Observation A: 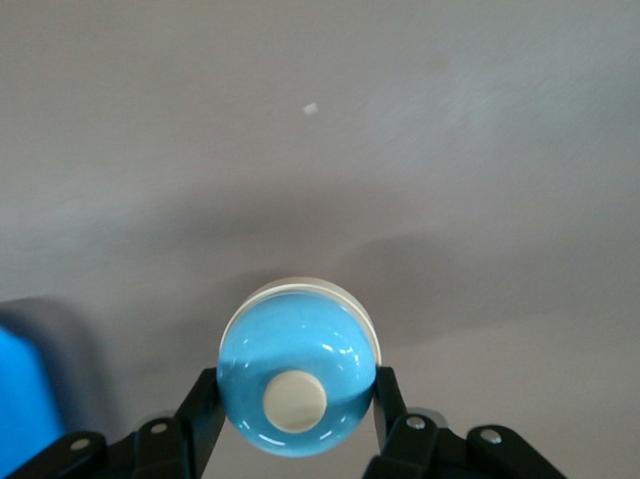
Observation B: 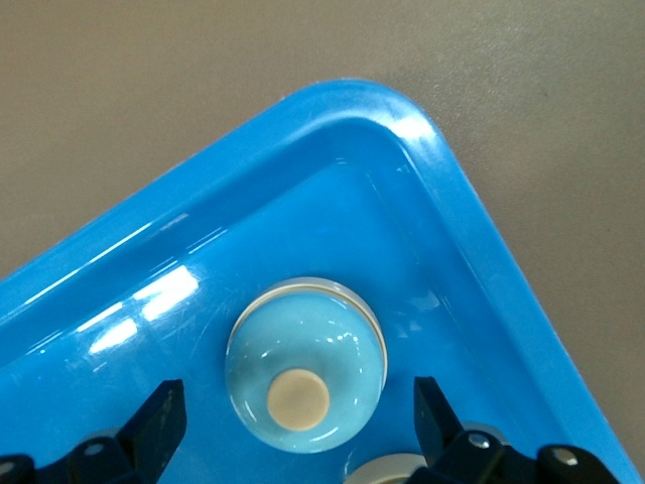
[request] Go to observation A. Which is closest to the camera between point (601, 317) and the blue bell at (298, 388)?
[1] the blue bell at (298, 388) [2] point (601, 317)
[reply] [1]
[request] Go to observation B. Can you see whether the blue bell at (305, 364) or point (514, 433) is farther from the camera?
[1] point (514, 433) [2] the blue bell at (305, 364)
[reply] [1]
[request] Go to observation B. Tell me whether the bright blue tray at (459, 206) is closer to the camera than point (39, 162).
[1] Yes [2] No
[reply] [1]
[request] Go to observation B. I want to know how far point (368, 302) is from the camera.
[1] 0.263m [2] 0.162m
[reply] [2]
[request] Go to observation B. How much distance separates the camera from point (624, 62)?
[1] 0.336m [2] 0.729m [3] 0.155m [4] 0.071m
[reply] [3]
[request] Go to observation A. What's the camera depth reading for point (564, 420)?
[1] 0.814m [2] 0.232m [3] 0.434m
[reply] [2]
